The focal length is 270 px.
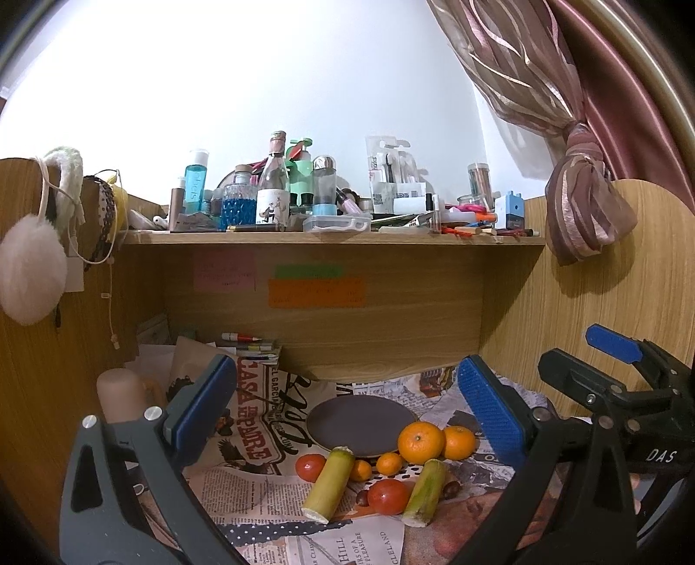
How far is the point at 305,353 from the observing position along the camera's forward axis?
1.898 feet

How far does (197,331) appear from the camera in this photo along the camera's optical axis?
53.4cm

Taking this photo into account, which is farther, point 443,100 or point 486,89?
point 443,100

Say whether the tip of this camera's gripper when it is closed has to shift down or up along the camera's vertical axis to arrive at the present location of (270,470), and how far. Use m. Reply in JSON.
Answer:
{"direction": "down", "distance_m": 0.244}

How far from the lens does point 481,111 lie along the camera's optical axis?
59.9 centimetres

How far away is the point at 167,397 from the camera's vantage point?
36.3 centimetres

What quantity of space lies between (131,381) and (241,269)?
1.087 feet

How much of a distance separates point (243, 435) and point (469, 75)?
2.708 ft

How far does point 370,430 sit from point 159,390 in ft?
1.229

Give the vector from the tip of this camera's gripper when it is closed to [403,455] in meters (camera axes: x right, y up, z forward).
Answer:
(0.080, -0.214, 0.183)

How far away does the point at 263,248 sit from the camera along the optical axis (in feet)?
1.802

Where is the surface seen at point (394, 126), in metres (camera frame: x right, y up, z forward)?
(0.116, 0.385, 0.582)

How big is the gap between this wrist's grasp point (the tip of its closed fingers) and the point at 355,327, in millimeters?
467

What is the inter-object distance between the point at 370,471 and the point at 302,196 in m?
0.445

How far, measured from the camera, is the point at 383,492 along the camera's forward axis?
0.230 metres

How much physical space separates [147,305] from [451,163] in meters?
0.794

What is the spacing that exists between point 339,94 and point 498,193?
0.485 metres

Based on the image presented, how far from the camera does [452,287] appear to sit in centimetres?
62.0

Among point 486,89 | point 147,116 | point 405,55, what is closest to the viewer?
point 486,89

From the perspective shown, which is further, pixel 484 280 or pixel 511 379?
pixel 484 280

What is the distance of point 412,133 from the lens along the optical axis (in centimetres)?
59.1

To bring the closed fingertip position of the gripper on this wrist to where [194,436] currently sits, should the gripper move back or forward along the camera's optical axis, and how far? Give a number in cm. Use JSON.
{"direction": "back", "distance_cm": 6.7}

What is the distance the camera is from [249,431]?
402 millimetres

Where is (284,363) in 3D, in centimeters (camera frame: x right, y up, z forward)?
(-14.2, -18.7, 57.2)

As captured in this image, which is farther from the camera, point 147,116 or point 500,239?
point 147,116

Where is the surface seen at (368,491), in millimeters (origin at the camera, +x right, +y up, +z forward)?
(26, -261, 254)

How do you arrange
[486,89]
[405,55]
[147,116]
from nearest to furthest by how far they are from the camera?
[486,89] → [147,116] → [405,55]
